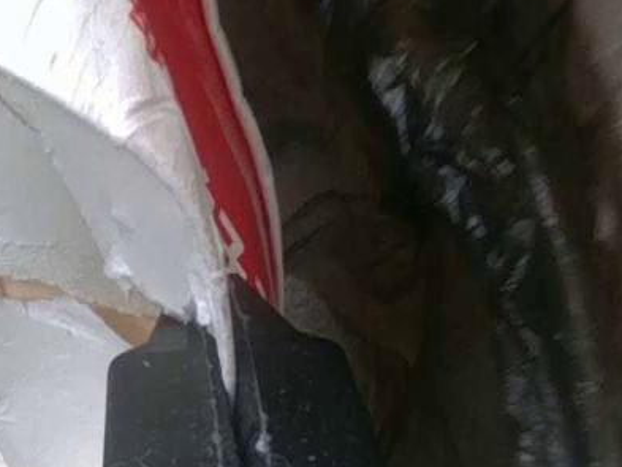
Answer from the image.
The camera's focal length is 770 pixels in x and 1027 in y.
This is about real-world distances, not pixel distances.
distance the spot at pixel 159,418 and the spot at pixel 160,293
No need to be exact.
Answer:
roughly 1 inch
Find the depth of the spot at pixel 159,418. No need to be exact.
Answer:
The depth is 4 inches.
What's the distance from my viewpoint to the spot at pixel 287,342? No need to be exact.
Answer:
Roughly 5 inches.
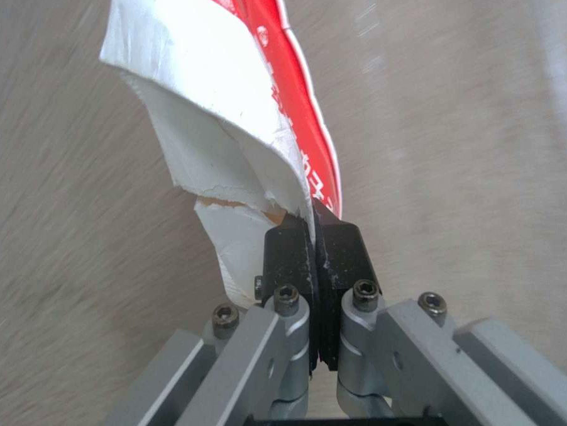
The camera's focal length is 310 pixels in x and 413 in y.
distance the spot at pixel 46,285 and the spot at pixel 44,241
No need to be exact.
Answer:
roughly 1 inch
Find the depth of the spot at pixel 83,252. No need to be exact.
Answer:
The depth is 8 inches.
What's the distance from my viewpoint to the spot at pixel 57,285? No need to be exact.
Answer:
Roughly 8 inches.
